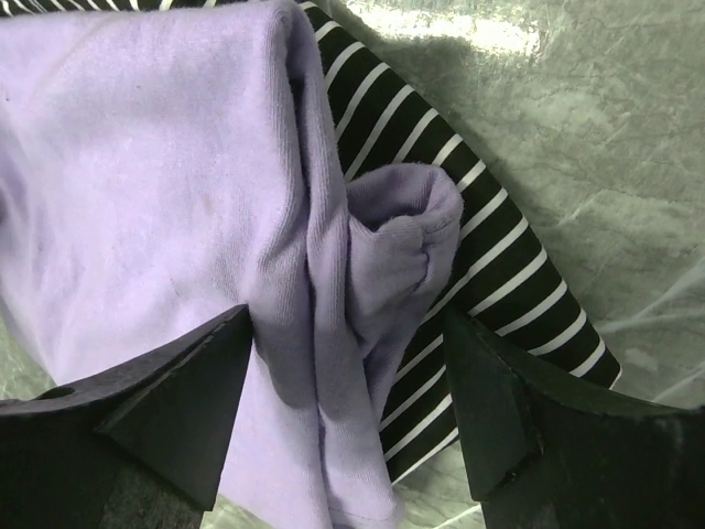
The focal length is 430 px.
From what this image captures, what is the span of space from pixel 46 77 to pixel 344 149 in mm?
111

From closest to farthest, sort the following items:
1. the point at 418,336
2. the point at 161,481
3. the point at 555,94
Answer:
the point at 161,481 → the point at 555,94 → the point at 418,336

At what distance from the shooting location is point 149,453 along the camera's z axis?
7.9 centimetres

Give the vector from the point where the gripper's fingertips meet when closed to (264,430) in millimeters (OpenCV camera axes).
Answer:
(-30, 42, 7)

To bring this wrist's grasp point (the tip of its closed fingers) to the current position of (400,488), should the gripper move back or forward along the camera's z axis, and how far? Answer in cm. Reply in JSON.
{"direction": "forward", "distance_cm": 5.0}

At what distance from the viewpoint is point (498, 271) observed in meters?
0.119

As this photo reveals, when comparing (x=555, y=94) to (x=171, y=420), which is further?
(x=555, y=94)

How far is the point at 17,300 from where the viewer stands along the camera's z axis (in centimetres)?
24.6

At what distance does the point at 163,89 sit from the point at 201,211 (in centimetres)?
3.6

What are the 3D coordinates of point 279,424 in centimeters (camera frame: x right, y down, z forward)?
(-2.8, 5.6, 14.8)

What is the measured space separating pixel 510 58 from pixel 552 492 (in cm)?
10.3

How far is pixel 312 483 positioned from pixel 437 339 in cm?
7.0

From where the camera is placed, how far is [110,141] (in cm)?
14.6

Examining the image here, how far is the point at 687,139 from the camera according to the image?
4.04 inches

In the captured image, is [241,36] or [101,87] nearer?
[241,36]

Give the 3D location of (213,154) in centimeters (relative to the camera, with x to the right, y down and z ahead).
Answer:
(-4.2, -3.1, 12.3)

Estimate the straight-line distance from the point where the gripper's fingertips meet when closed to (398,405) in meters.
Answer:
0.037

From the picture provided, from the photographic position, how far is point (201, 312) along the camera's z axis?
0.153m

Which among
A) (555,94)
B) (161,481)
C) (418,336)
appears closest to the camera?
(161,481)

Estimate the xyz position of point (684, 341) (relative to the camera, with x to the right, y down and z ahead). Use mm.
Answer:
(89, 22, 118)

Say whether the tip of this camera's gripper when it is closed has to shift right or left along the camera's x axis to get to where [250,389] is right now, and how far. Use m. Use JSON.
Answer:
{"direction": "left", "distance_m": 0.034}

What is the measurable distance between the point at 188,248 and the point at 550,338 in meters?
0.115

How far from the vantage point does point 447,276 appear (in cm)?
11.8

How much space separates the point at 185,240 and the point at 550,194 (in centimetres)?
11.6

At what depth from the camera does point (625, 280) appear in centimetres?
12.1

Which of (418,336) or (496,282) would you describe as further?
(418,336)

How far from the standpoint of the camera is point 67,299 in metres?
0.208
